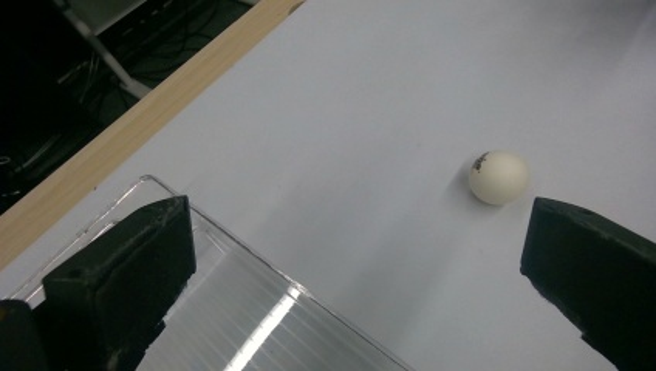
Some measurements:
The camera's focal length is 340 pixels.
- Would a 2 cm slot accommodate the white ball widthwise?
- Nope
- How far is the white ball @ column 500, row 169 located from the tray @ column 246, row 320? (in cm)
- 21.0 cm
